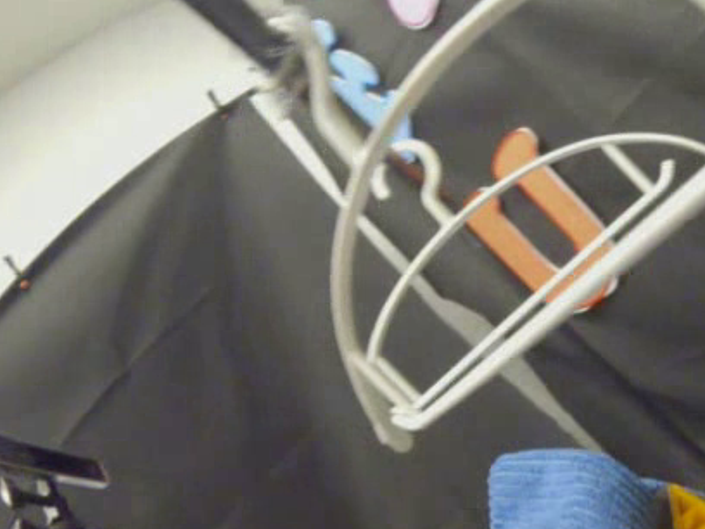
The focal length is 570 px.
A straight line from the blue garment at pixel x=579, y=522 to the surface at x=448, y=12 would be 31 inches long.
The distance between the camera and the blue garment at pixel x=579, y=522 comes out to 4 inches.
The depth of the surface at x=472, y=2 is 27 inches.
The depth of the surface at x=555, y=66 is 25 inches.
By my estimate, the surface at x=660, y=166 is 23 inches from the camera.
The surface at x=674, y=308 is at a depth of 26 inches.
